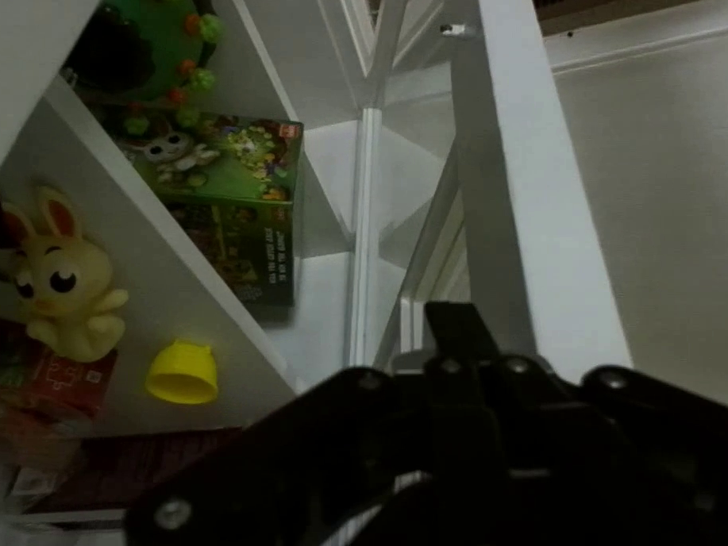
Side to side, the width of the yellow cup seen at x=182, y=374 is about 5.2 cm.
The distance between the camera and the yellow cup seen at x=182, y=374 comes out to 44.6 cm.
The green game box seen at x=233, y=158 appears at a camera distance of 59.4 cm.
